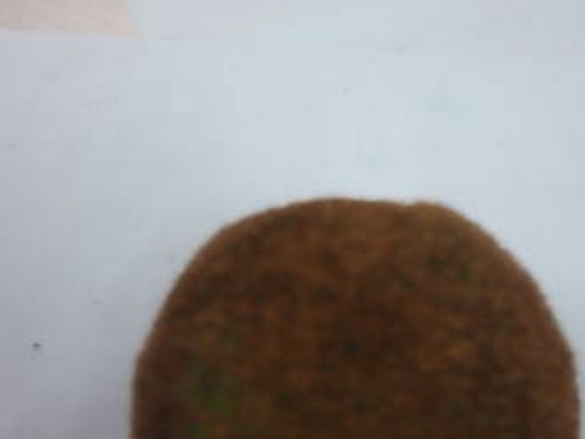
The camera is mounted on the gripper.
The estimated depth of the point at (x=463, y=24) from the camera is 7.6 inches.
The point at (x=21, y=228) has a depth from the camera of 6.2 inches.
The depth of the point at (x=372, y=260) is 3.7 inches.
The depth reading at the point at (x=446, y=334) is 3.5 inches.
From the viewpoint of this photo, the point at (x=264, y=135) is 6.8 inches away.
